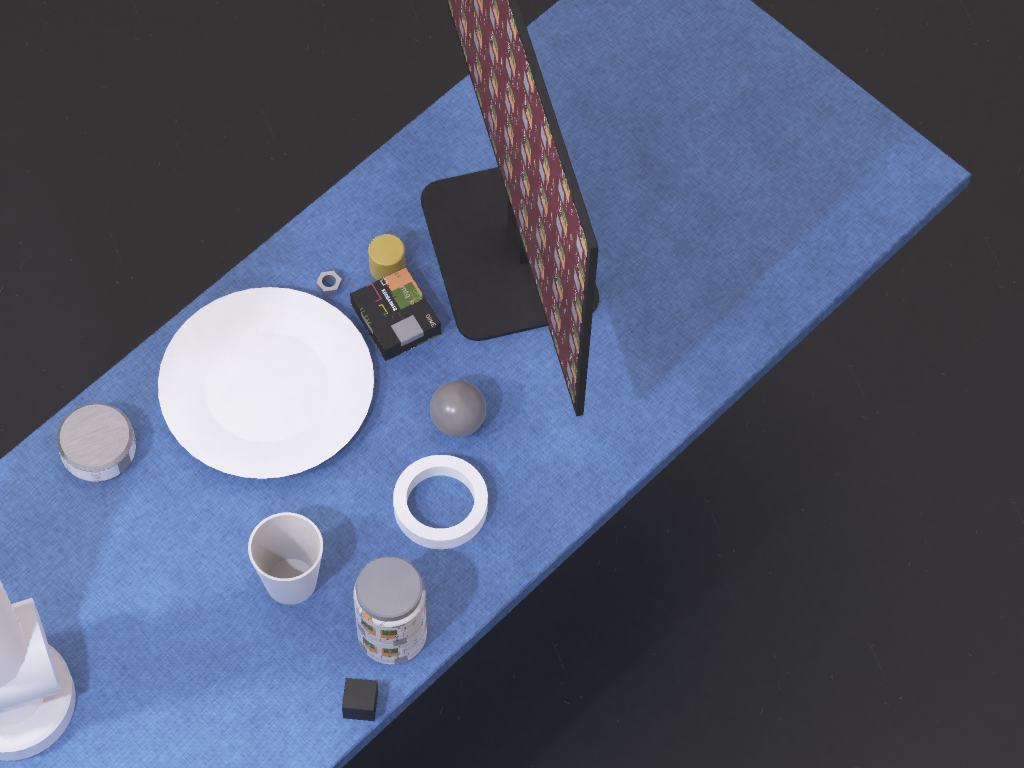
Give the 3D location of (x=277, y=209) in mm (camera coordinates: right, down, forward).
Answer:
(-344, -256, 3697)

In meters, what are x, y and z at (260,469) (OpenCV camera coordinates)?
(-0.280, 0.095, 2.805)

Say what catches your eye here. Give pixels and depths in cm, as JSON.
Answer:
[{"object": "plate", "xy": [265, 382], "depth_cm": 286.8}, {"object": "jar", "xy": [390, 610], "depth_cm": 260.2}]

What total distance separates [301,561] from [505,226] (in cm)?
48.2

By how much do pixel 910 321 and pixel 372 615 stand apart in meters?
1.291

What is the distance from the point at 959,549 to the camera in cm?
346.2

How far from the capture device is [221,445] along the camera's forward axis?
2.823 m

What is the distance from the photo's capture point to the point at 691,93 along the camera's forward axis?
120.61 inches

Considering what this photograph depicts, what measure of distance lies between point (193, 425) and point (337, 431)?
0.533 feet

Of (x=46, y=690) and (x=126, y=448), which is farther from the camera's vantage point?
(x=126, y=448)

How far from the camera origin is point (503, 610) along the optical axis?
2755 millimetres

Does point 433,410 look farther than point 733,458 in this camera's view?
No

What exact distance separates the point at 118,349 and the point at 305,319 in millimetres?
760

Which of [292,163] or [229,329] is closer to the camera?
[229,329]

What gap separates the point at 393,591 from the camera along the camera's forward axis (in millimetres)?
2612

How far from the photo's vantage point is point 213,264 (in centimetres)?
365.2

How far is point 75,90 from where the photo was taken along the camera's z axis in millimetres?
3787

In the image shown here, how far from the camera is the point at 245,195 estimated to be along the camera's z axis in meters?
3.707
